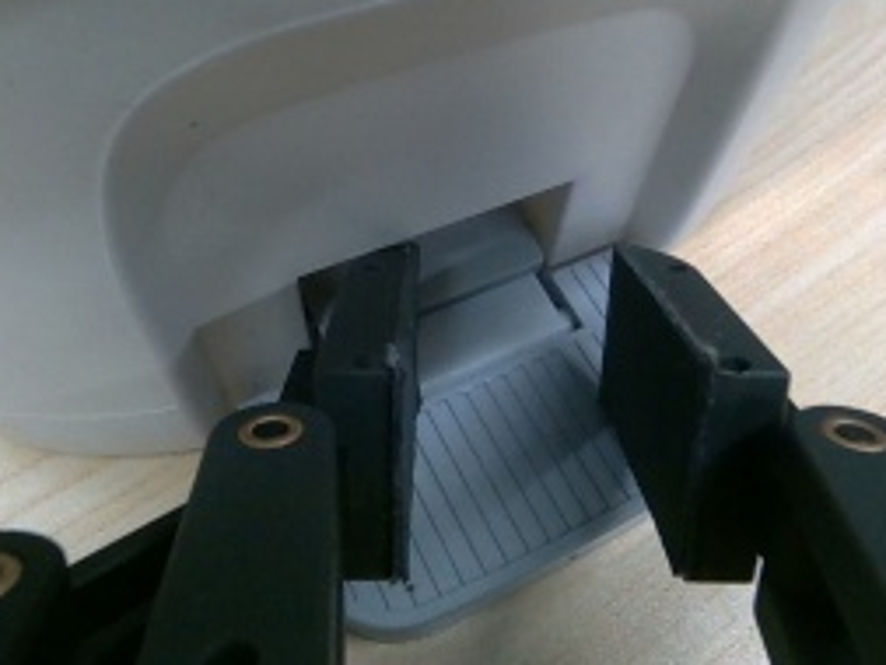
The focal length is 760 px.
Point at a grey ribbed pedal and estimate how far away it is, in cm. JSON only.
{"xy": [527, 495], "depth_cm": 9.2}
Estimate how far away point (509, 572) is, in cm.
9.0
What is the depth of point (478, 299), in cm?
10.9
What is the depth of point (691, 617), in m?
0.10
